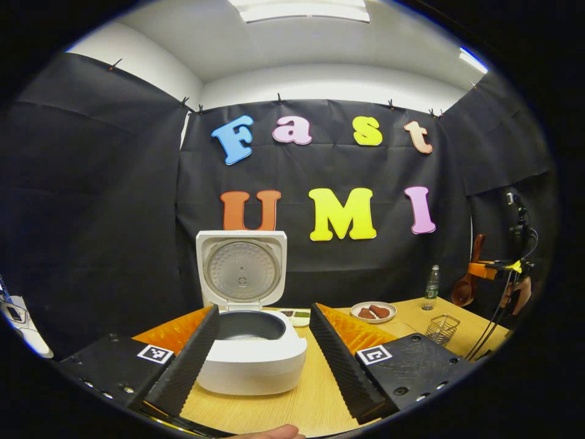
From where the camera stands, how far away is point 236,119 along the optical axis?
1.030m

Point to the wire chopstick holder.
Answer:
(442, 328)

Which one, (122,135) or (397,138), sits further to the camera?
(397,138)

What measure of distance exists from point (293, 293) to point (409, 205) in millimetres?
823

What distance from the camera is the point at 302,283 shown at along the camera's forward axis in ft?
3.036

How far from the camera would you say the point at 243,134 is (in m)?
1.028

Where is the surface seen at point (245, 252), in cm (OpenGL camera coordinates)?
(-11.2, -9.2, -45.4)

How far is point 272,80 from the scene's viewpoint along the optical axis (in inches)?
59.69

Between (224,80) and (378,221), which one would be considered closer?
(378,221)

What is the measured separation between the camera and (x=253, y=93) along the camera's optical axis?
59.86 inches

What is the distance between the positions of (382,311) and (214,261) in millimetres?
689

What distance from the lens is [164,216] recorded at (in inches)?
32.87

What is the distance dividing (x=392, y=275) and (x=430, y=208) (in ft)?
1.594

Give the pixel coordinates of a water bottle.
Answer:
[432,283]

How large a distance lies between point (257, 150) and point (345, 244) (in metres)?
0.756

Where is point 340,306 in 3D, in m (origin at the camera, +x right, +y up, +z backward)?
(0.262, -0.512, -0.895)

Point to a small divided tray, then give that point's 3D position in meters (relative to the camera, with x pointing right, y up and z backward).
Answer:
(300, 316), at (0.040, -0.444, -0.700)

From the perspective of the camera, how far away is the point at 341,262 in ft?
3.066

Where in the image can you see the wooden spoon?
[465, 288]

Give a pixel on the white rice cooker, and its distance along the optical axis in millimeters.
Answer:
(250, 360), 215 millimeters

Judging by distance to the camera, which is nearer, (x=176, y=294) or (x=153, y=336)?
(x=153, y=336)

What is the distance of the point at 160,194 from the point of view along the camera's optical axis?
32.12 inches
